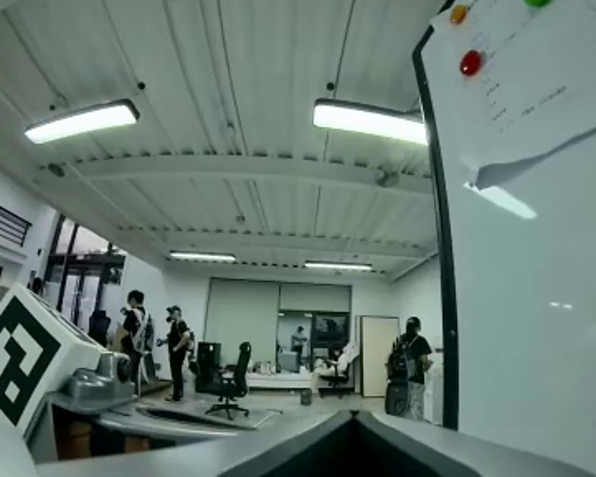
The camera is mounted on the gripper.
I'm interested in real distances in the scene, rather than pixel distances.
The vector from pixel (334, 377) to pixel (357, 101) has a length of 14.7 feet.
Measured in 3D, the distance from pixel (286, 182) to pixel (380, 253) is 6.7 feet.
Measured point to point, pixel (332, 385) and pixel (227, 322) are 7.8 feet apart.
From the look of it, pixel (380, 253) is 12.9 feet from the camera.
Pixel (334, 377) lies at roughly 14.1 feet from the camera.
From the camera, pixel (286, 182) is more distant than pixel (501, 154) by 8.6 feet.
